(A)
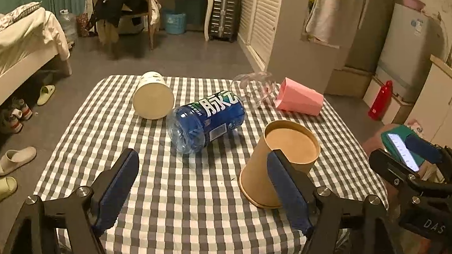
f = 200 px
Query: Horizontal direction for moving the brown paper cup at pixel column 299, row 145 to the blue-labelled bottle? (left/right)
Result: left
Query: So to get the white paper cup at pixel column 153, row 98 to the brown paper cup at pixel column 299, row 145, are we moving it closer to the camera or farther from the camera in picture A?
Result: closer
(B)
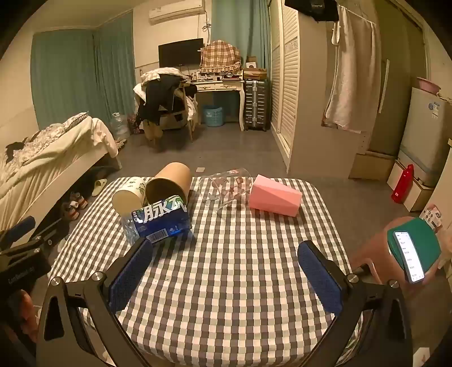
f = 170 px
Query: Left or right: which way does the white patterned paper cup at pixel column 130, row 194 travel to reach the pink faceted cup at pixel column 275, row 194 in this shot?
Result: right
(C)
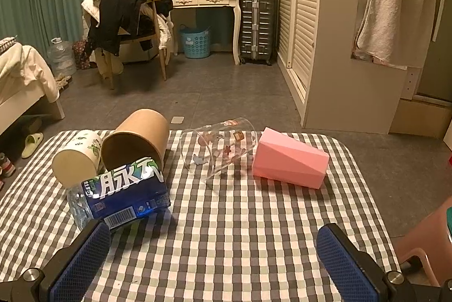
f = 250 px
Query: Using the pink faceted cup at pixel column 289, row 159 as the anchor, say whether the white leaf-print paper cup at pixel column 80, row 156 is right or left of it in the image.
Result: left
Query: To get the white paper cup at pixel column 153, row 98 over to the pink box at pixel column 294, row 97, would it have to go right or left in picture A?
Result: right
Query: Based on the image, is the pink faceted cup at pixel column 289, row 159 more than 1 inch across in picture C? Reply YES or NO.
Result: YES
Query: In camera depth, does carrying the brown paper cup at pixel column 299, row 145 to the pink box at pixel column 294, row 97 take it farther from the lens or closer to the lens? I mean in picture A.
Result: farther
